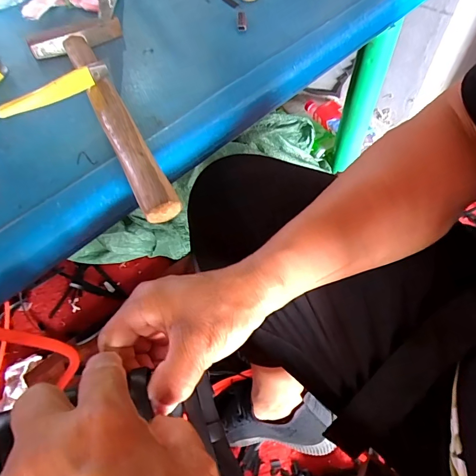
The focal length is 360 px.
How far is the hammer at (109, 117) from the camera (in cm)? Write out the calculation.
Edge pixels: (85, 22), (154, 224)
Actual size parallel to the image plane ≈ 18.6 cm
Size in the image = √((154 - 85)² + (224 - 22)²) = 213 px
Depth = focal length × actual size / size in the image = 360 × 18.6 / 213 = 31.4 cm
